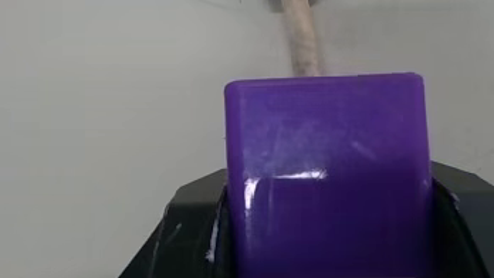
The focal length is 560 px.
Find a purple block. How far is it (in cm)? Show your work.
Location: (328, 155)
Edges: (228, 183), (428, 175)
Size in pixels = √((428 − 228)² + (183 − 175)²) = 200 px
True size ≈ 2.8 cm
Distance from the camera = focal length × true size / size in pixels = 560 × 2.8 / 200 = 7.8 cm
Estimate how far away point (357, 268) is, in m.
0.076
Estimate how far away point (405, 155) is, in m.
0.078
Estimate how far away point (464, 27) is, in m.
0.110
